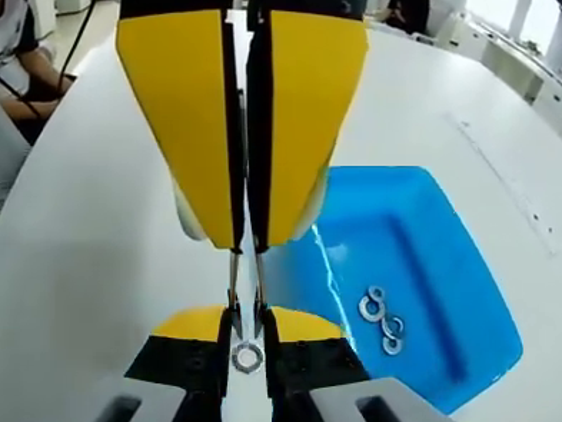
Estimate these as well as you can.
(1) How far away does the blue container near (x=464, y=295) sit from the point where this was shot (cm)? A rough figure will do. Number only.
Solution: 18
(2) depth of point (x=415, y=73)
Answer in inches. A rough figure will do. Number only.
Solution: 21
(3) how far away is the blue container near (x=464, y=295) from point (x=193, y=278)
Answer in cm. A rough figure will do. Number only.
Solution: 19
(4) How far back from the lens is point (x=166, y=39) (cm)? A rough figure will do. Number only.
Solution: 4
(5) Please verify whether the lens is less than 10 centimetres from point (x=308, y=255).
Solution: No.
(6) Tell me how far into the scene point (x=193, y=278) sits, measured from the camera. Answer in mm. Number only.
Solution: 186
